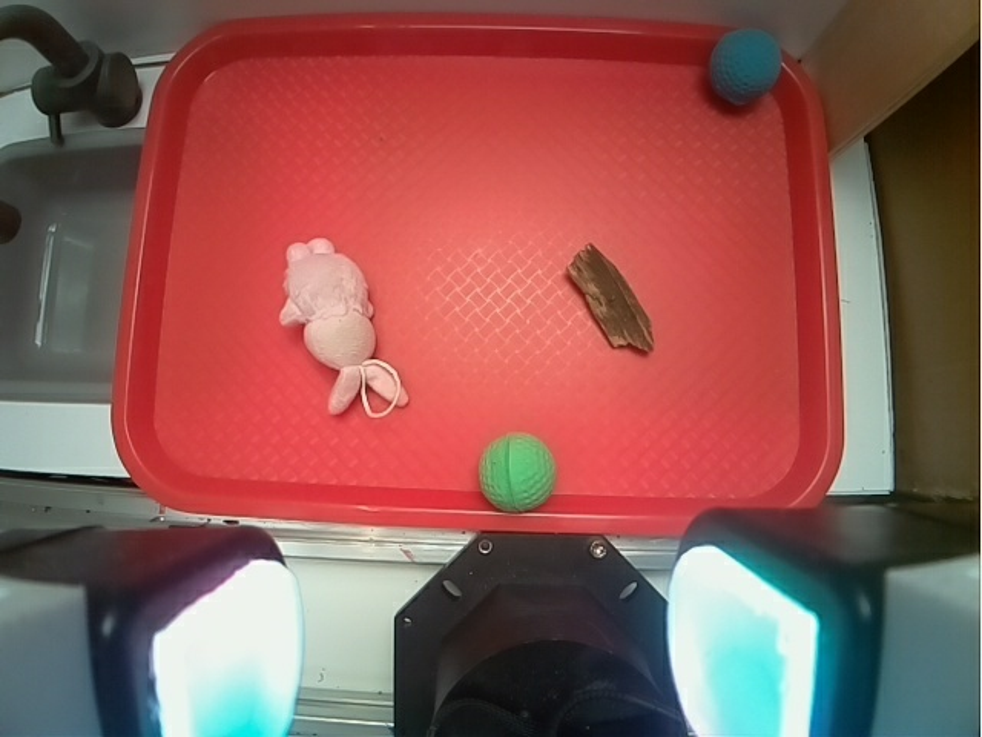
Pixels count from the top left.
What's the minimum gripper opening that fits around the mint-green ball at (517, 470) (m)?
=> 0.043 metres
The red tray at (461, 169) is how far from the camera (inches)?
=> 12.9 inches
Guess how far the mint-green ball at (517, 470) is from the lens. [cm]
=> 27.7 centimetres
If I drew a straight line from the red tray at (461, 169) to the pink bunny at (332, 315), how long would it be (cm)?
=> 12.9 centimetres
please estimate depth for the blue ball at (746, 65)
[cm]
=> 29.8 centimetres
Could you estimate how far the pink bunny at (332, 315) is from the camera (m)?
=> 0.297 metres
